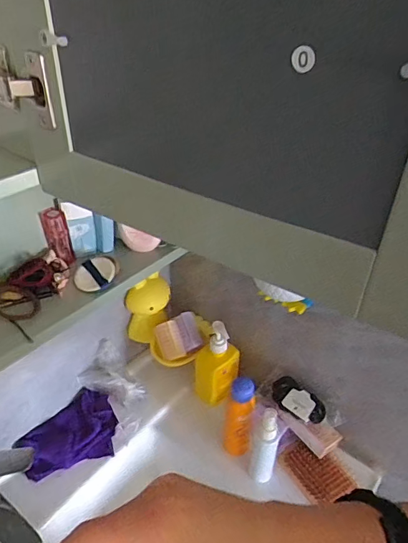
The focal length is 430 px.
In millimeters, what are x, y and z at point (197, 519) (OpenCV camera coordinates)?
(-3, 128, 222)

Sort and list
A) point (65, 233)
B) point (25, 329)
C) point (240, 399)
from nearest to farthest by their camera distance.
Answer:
point (25, 329), point (65, 233), point (240, 399)

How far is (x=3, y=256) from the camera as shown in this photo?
1.768 feet

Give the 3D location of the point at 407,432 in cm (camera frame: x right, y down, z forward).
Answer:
(31.5, 25.0, 66.4)

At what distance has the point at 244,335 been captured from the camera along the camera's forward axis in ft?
2.64

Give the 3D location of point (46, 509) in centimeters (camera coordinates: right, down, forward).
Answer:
(-24.2, 36.7, 65.9)

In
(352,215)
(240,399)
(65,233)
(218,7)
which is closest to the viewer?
(352,215)

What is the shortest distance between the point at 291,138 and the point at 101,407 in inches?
24.21

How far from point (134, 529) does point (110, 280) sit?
0.36 m

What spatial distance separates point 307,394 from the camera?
28.11 inches

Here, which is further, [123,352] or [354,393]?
[123,352]

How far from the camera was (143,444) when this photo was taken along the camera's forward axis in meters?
0.75

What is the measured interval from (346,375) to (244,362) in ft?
0.68

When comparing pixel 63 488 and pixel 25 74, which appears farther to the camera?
pixel 63 488

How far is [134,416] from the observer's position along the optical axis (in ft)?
2.49

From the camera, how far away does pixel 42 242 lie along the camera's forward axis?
566 mm

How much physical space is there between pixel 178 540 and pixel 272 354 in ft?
1.89

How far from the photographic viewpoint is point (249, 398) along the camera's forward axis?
644 millimetres

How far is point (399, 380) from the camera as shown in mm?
626

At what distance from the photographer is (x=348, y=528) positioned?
10.74 inches

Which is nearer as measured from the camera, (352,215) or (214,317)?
(352,215)

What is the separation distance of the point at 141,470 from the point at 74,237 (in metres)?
0.41

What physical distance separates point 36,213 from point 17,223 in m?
0.03
